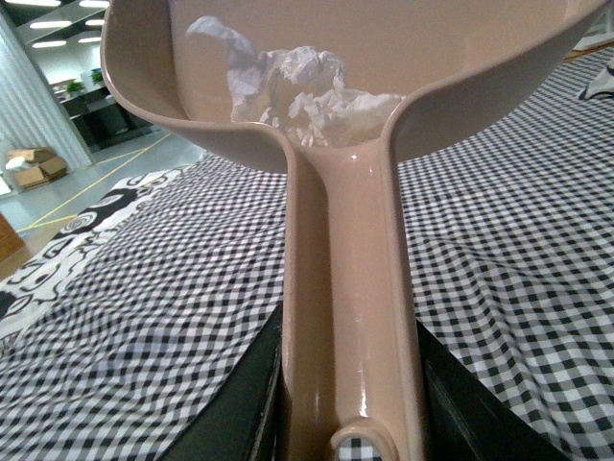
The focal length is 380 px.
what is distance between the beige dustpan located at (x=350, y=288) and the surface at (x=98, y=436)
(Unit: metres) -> 0.060 m
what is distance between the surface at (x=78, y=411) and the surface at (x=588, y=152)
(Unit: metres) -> 0.915 m
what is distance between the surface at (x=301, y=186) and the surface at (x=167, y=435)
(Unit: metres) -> 0.370 m
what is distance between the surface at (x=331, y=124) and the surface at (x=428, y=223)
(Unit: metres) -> 0.566 m
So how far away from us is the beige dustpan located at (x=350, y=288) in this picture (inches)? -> 3.8 in
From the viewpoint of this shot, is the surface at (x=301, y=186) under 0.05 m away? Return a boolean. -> False
